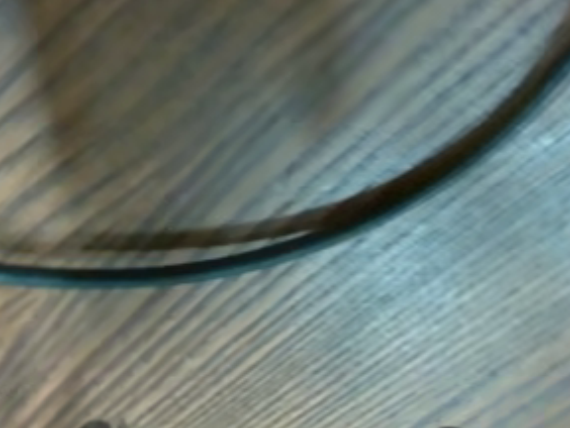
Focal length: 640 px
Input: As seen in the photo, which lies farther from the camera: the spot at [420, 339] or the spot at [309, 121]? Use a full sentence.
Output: Seen from the camera, of the spot at [420, 339] and the spot at [309, 121] the further one is the spot at [420, 339].
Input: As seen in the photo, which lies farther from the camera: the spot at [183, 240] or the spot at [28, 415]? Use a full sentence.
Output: Seen from the camera, of the spot at [183, 240] and the spot at [28, 415] the further one is the spot at [28, 415].
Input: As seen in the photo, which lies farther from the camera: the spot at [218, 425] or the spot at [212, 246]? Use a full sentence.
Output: Seen from the camera, of the spot at [218, 425] and the spot at [212, 246] the further one is the spot at [218, 425].
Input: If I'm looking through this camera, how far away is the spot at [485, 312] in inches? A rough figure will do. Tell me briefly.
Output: The spot at [485, 312] is at a depth of 6 inches.
